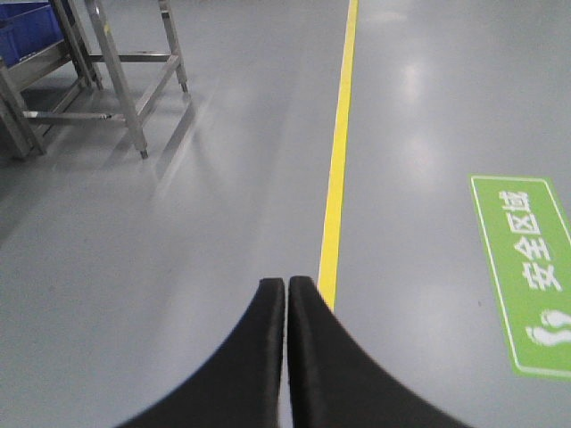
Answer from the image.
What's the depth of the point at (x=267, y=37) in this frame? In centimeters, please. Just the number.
269.6
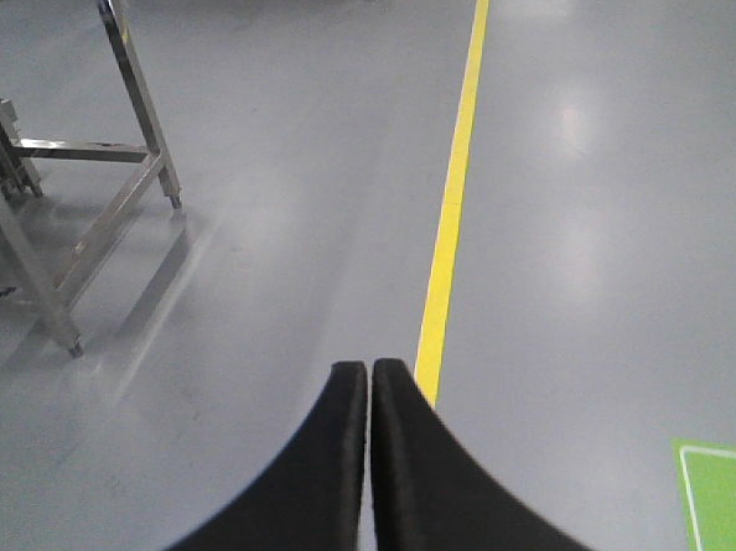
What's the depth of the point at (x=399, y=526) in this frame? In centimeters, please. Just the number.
7.3
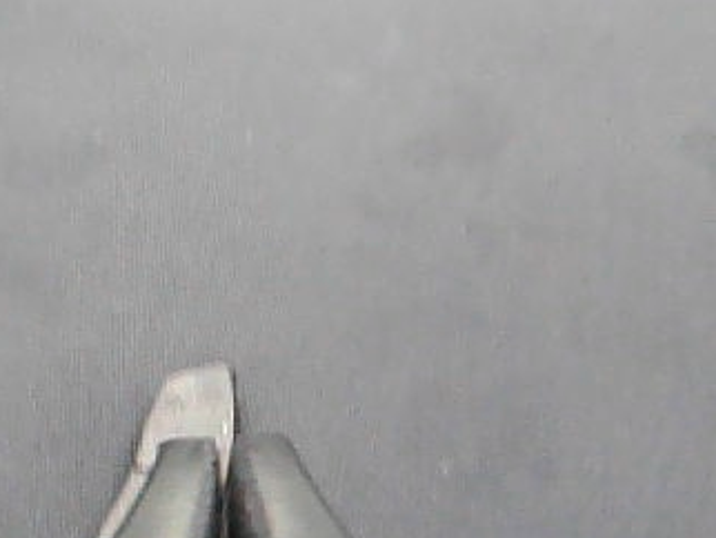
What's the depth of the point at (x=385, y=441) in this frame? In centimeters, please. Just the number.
39.3
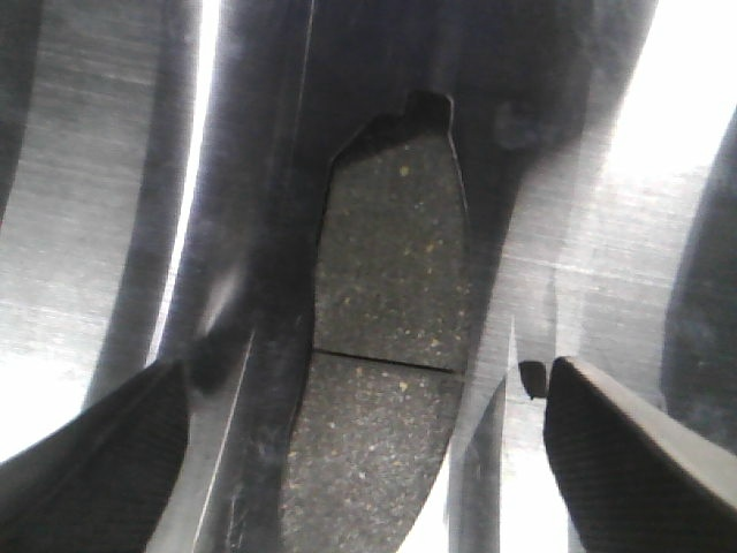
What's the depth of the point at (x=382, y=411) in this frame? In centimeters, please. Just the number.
11.7
